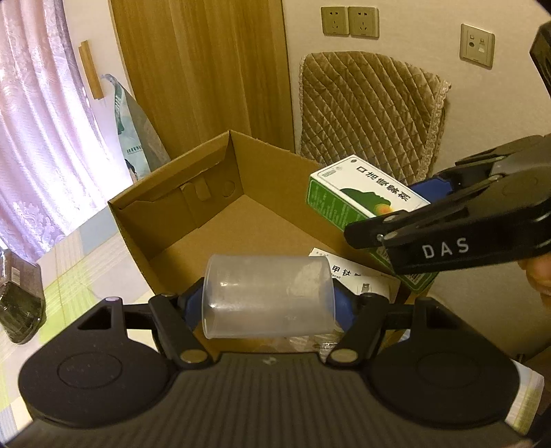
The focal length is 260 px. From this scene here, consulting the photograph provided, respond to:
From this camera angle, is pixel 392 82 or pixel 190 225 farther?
pixel 392 82

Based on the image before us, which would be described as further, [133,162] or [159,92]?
[159,92]

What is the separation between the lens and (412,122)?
1.651 ft

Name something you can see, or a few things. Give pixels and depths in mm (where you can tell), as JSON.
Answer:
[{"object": "open cardboard box", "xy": [193, 193], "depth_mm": 374}, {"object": "checked cloth", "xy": [79, 262], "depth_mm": 384}, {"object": "dark wrapped package", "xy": [21, 310]}, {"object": "translucent plastic cup", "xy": [269, 296], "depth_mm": 127}, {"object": "white printed packet", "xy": [348, 272], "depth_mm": 292}, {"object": "quilted chair cover", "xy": [368, 110], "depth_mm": 577}]

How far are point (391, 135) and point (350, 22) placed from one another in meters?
0.33

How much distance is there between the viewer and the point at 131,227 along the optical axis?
12.69 inches

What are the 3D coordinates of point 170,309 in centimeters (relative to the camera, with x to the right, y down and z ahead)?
(-3.7, 3.3, 8.6)

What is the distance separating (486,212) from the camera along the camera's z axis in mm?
64

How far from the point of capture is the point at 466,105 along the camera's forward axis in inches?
16.87

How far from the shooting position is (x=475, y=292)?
0.66 metres

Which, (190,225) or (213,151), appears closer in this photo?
(213,151)

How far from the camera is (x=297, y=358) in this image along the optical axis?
60 mm

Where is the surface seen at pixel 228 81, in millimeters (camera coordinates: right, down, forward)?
(-109, -363, 603)

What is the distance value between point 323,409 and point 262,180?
0.36 m

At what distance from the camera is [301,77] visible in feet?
2.15

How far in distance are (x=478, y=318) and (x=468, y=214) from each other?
1019 millimetres

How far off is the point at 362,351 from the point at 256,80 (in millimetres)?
749

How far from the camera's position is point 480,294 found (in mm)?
644
